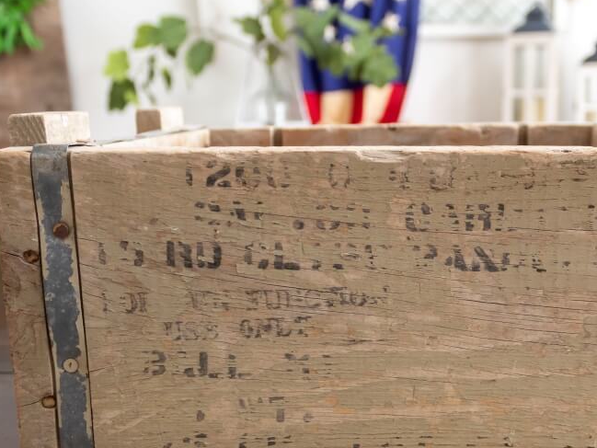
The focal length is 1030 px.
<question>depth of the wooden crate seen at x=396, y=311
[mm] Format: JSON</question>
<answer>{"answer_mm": 621}</answer>
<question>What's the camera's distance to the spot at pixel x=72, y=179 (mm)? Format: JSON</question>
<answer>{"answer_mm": 612}</answer>
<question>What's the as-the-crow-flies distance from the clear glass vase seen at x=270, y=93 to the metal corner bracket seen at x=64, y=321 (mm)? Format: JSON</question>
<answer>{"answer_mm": 857}</answer>
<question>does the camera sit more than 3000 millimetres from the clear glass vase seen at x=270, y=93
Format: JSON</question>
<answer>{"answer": false}</answer>
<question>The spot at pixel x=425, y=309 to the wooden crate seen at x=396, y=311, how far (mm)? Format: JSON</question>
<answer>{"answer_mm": 17}</answer>
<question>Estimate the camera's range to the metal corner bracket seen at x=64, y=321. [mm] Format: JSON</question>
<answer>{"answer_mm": 619}</answer>
